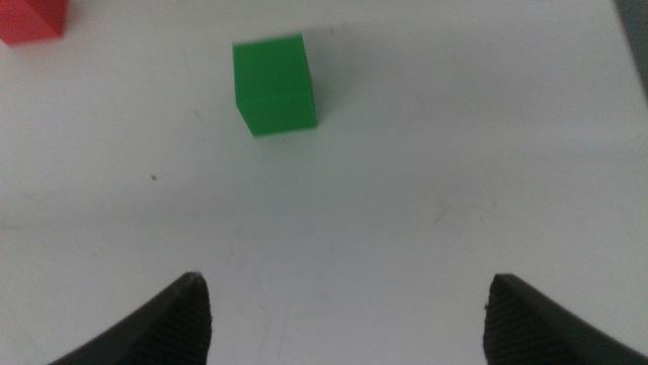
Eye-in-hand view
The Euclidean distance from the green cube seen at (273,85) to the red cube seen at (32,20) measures 0.230 m.
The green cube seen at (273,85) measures 0.053 m across.
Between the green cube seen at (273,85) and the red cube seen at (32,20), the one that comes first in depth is the green cube.
